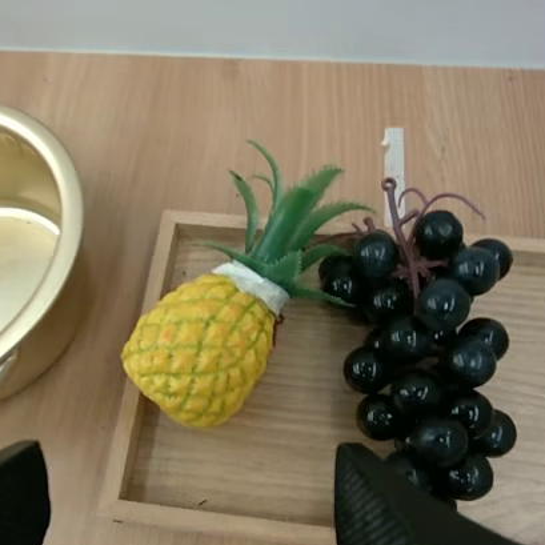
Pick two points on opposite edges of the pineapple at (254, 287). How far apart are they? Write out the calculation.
Physical span ~ 12.1 cm
Opposite edges: (174, 419), (329, 167)
Apparent span = sqrt((329 - 174)**2 + (419 - 167)**2) = 296 px
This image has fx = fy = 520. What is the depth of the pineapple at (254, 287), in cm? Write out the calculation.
Depth = focal length * physical span / apparent span = 520 * 12.1 / 296 = 21.3 cm
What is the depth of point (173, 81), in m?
0.355
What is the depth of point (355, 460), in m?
0.106
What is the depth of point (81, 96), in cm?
35.3
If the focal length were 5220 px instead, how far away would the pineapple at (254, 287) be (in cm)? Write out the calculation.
Depth = focal length * physical span / apparent span = 5220 * 12.1 / 296 = 213.4 cm
